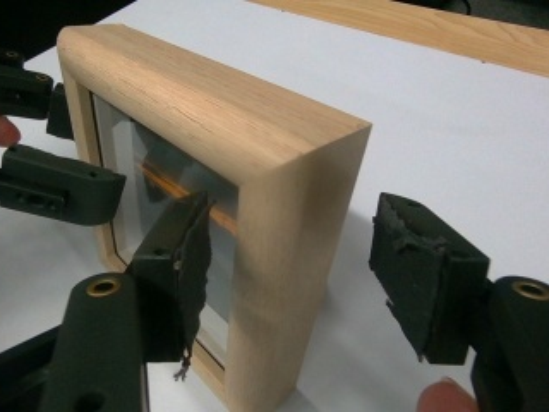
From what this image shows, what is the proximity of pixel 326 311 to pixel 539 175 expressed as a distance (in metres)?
0.141

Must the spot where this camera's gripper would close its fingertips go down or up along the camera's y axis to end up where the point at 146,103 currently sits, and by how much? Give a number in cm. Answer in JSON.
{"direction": "up", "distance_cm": 3.4}

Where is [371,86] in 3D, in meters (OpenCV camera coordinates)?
(0.072, -0.089, 0.281)

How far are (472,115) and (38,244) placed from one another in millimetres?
291

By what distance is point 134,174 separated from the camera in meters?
0.155

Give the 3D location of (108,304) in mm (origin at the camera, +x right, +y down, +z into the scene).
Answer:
(-27, 16, 60)

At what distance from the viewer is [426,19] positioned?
366 mm

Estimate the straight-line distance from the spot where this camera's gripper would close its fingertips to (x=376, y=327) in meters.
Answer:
0.087

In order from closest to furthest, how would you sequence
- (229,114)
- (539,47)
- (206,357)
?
(229,114) < (206,357) < (539,47)

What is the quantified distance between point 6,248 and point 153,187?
154 mm

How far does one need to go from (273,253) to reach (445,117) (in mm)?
217

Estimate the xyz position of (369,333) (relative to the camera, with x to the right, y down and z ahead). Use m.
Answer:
(0.043, 0.057, 0.169)

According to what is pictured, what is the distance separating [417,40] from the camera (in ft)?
1.139

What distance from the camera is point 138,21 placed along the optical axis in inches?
16.60

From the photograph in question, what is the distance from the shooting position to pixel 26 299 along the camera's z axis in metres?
0.206

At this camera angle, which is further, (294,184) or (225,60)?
(225,60)

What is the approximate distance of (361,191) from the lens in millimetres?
221

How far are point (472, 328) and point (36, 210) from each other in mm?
138

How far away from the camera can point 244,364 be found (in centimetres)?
12.7

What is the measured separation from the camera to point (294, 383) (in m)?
0.155

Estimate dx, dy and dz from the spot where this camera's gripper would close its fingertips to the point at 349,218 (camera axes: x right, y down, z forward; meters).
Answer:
(0.038, 0.001, 0.097)

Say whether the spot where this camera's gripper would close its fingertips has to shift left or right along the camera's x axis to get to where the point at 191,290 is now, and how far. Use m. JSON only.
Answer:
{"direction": "left", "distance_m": 0.020}

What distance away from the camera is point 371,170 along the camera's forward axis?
229mm

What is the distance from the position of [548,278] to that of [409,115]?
12.8cm

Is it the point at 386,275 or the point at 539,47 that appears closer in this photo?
the point at 386,275

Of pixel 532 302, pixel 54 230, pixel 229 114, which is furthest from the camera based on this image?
pixel 54 230

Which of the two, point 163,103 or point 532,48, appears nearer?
point 163,103
